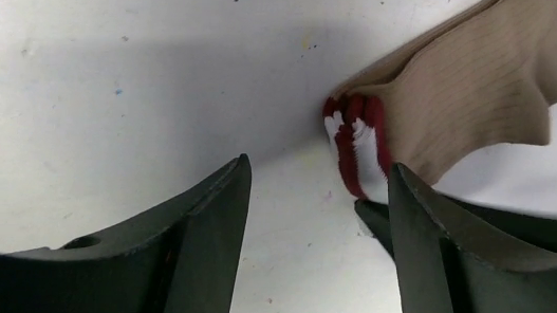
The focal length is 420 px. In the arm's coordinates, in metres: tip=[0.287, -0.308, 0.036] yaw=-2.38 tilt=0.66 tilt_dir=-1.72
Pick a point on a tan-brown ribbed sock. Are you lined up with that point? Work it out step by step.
Tan-brown ribbed sock: at (475, 85)
Where the gripper would land, going straight down: (288, 137)
Error right in the image ≈ 0.100 m
Error up in the image ≈ 0.004 m
Image right, in the arm's axes = (cos(yaw), sin(yaw)) = (cos(-2.38), sin(-2.38)) = (-0.724, -0.690)
Image up, in the arm's axes = (-sin(yaw), cos(yaw)) = (0.690, -0.724)
Move = error right × image right + error up × image up = 0.100 × (-0.724, -0.690) + 0.004 × (0.690, -0.724) = (-0.070, -0.072) m
Goal = tip + move = (0.287, -0.308) + (-0.070, -0.072) = (0.217, -0.380) m
Distance to move = √((-0.070)² + (-0.072)²) = 0.100 m
Lined up (within 0.02 m)? 0.100 ≥ 0.02, so no
